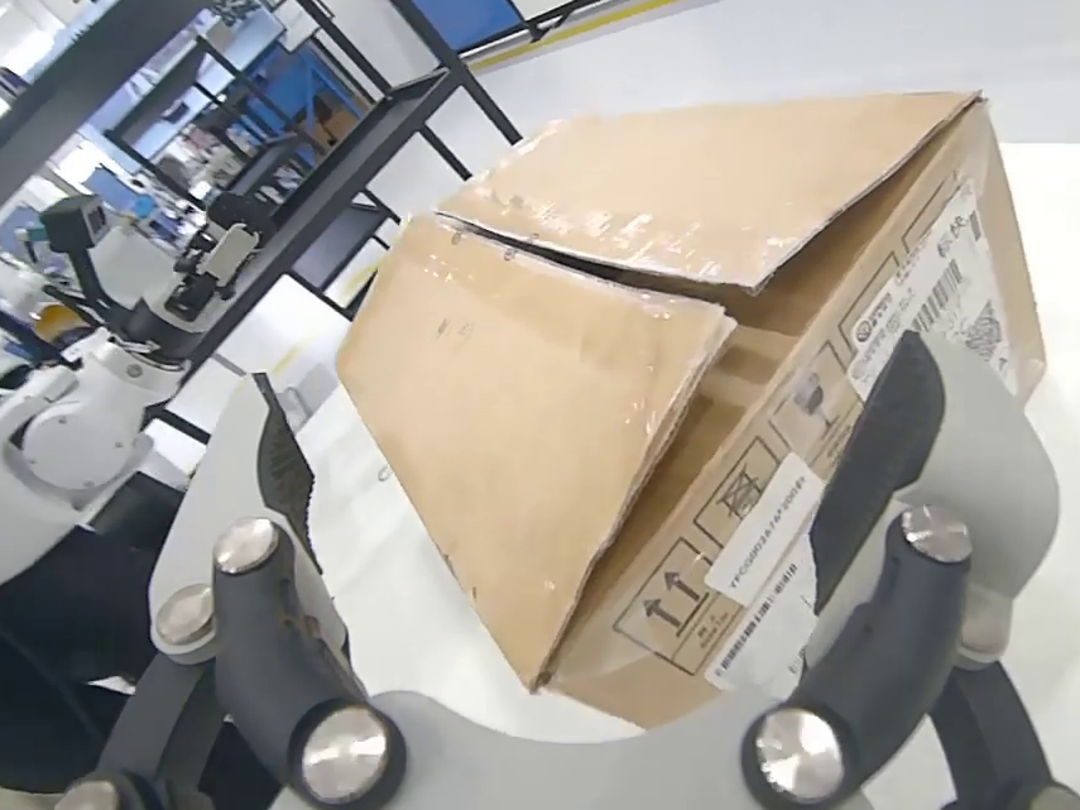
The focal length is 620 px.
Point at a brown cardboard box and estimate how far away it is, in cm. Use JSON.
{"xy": [612, 374], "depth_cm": 19.6}
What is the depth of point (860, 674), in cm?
6.6
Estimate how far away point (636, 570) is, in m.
0.176
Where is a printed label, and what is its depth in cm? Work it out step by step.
Position in the image: (763, 536)
Edge pixels: (726, 595), (811, 469)
Span in pixels = sqrt((811 - 726)^2 + (595 - 469)^2) = 152 px
True span: about 4.9 cm
Distance from the camera = focal length * true span / span in pixels = 620 * 4.9 / 152 = 20.0 cm
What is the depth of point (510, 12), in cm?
388.5
